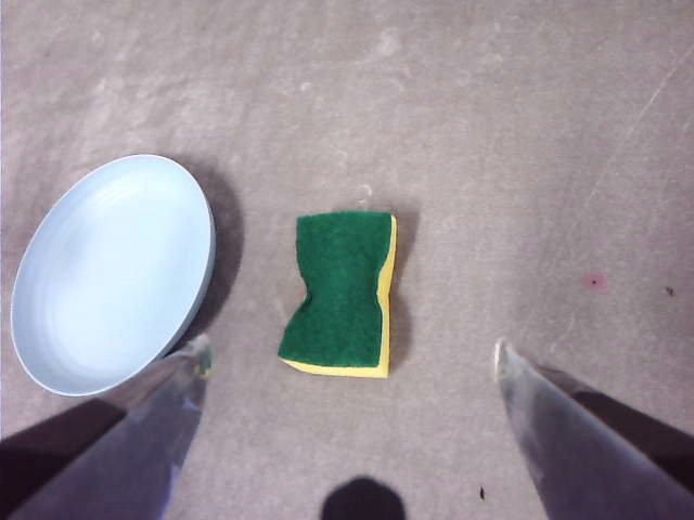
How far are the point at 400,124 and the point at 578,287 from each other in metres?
0.173

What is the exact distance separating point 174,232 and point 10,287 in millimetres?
195

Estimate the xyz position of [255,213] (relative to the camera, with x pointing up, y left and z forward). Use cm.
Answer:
(3.6, 8.0, 39.0)

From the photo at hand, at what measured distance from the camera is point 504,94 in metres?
0.344

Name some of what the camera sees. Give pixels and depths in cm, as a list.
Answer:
- plate [112,272]: 41.4 cm
- sponge [338,290]: 30.2 cm

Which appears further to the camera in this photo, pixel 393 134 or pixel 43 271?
pixel 43 271

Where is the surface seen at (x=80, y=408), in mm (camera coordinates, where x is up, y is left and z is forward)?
(-28, 50, 90)

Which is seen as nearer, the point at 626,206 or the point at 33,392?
the point at 626,206

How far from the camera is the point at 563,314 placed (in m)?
0.283

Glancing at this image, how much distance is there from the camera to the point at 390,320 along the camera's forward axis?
319 mm

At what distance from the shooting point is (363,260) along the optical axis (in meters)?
0.303

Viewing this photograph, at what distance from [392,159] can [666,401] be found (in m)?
0.225

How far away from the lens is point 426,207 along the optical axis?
337mm

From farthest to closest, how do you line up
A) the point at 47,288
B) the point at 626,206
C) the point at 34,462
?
the point at 47,288, the point at 626,206, the point at 34,462

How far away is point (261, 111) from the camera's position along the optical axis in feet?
1.395

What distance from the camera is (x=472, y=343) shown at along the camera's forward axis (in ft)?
0.968

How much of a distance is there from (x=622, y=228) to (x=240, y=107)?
0.321 m

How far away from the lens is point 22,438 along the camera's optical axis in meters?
0.079
